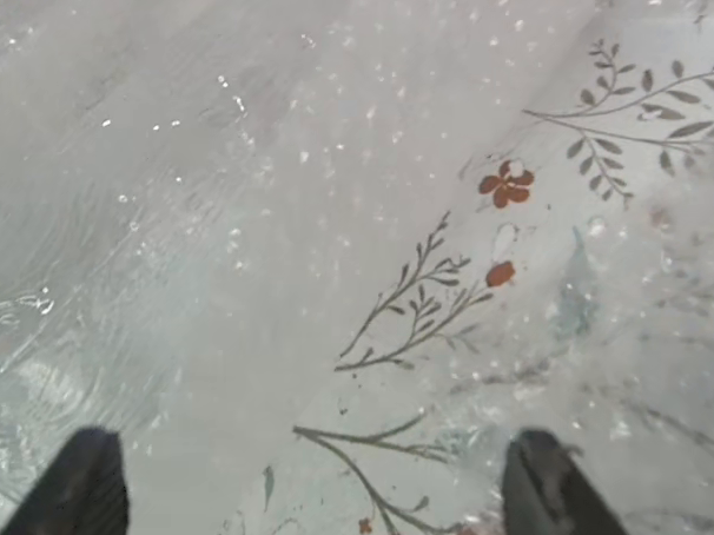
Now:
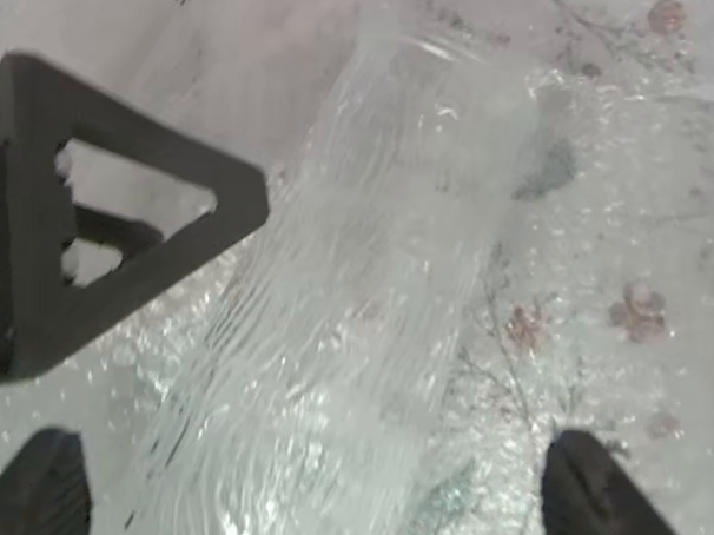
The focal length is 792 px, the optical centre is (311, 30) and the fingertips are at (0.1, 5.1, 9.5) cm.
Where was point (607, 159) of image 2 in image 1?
[518, 65]
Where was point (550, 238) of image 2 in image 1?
[449, 120]
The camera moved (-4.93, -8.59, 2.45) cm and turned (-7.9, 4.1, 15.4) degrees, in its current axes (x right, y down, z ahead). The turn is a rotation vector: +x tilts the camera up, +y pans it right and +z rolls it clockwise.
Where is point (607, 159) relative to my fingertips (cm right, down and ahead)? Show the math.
In image 1: (518, 65)
Lens distortion: small
Corrected for the turn = (518, 65) rotated by (7.9, -4.1, -15.4) degrees = (448, -91)
Shift in y = -91 - 159 = -250 px
Pixels from centre = -91 - 30 = -121 px
Depth = (focal length * move down - pixels from centre * move ahead) / shift = (792 * (-8.59) - (-121) * 2.45) / (-250) = (-6803.28 - (-296.45)) / (-250) = -6506.83 / (-250) = 26.0 cm
Right of the camera: about 9.7 cm
Down from the camera: about 4.0 cm
From the fingertips = (right, down, depth) - fingertips = (9.7, 4.0, 26.0) - (0.1, 5.1, 9.5) = (9.6, -1.1, 16.5) cm
Would the fingertips close on that exact spot? no
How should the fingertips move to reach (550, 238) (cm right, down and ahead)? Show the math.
In image 1: (449, 120)
Lens distortion: small
Corrected for the turn = (449, 120) rotated by (7.9, -4.1, -15.4) degrees = (396, -20)
Shift in y = -20 - 238 = -258 px
Pixels from centre = -20 - 30 = -50 px
Depth = (focal length * move down - pixels from centre * move ahead) / shift = (792 * (-8.59) - (-50) * 2.45) / (-258) = (-6803.28 - (-122.5)) / (-258) = -6680.78 / (-258) = 25.9 cm
Right of the camera: about 7.9 cm
Down from the camera: about 6.3 cm
From the fingertips = (right, down, depth) - fingertips = (7.9, 6.3, 25.9) - (0.1, 5.1, 9.5) = (7.8, 1.2, 16.4) cm
Would the fingertips close on that exact spot? no
